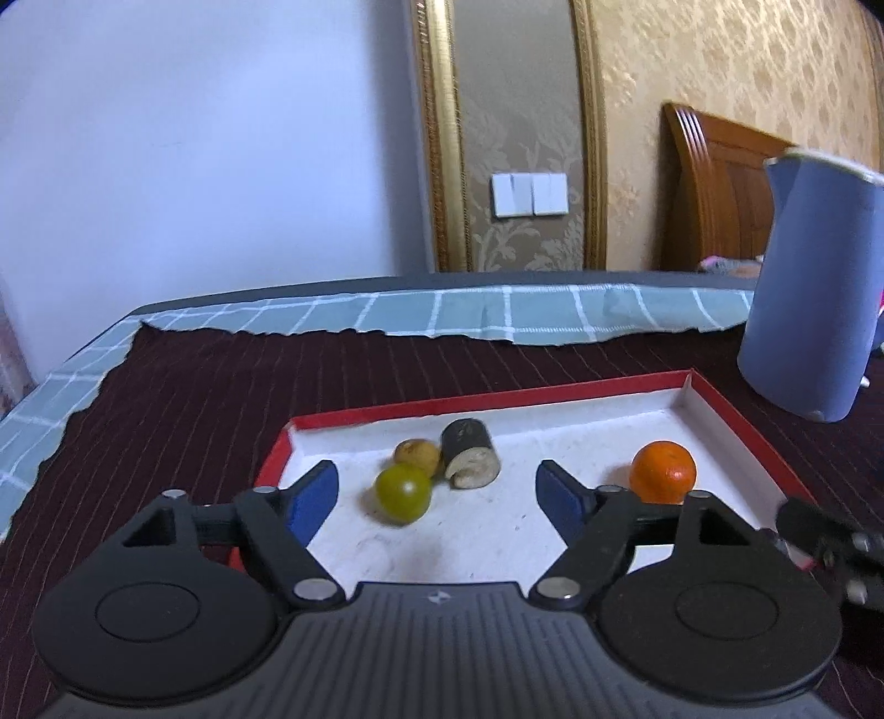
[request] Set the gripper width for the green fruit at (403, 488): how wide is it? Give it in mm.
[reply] roughly 31 millimetres
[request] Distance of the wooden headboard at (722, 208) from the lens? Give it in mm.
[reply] roughly 822 millimetres
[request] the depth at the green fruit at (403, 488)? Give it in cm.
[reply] roughly 22.0 centimetres
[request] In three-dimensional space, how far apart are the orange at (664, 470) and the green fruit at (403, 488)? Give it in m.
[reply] roughly 0.148 metres
